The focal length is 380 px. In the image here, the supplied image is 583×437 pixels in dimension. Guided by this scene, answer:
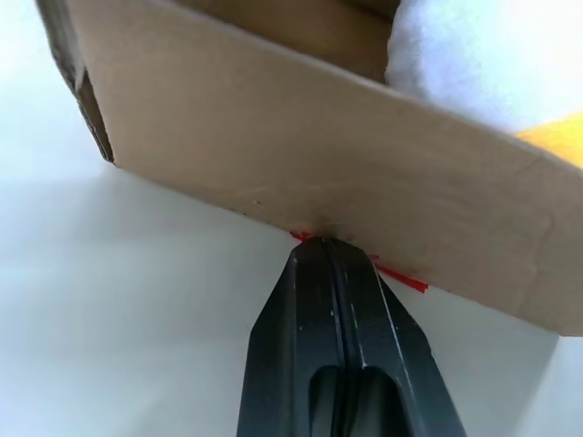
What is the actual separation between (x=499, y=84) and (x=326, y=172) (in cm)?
4.7

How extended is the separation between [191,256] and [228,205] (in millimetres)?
15

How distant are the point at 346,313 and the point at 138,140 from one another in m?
0.05

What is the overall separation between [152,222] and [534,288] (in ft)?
0.30

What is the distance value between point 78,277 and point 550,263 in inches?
3.89

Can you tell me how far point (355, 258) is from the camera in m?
0.08

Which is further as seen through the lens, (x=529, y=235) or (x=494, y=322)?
(x=494, y=322)

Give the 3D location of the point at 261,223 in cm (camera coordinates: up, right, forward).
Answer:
(-0.1, -0.8, 9.7)

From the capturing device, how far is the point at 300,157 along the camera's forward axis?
6.2cm

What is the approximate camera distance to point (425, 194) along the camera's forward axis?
62 millimetres

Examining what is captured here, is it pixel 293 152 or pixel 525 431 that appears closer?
pixel 293 152

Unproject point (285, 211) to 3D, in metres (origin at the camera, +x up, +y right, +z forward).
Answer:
(0.001, -0.001, 0.084)

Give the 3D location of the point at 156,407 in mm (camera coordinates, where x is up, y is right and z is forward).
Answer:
(-40, -29, 79)

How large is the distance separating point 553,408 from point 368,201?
0.308 ft

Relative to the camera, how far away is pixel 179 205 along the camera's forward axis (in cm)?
9.4

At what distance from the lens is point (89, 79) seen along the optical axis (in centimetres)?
6.1

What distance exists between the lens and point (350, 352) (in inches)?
2.32

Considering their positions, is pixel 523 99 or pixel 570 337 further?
pixel 570 337

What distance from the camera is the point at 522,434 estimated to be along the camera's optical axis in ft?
0.33

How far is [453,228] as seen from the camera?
69 millimetres

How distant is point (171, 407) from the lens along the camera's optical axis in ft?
0.26
